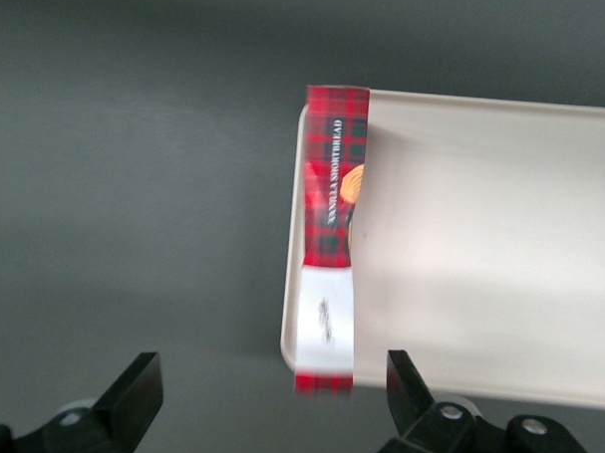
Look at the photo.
(1) What's the range from the camera to the point at <178, 201>? Report lengths in millimeters.
Solution: 363 millimetres.
(2) What's the range from the camera to the point at <2, 380>? Report lengths in millimeters.
Solution: 376 millimetres.
(3) What's the range from the camera to the point at <279, 266>? Report lengths in millimeters.
Solution: 363 millimetres.
(4) What's the range from the camera to the point at <205, 218>? Report lengths in millimeters.
Solution: 363 millimetres.
(5) What's the range from the camera to the point at <270, 87>? Report lengths in millimeters.
Solution: 355 millimetres.
